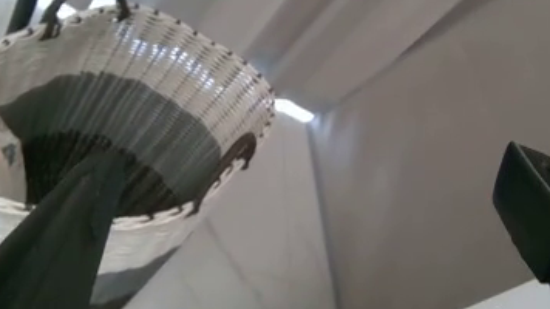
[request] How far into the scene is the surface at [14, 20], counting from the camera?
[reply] 73cm
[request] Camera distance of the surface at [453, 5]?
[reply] 140cm
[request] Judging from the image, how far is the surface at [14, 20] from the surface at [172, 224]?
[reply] 41cm
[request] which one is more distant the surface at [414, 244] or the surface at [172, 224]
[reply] The surface at [414, 244]
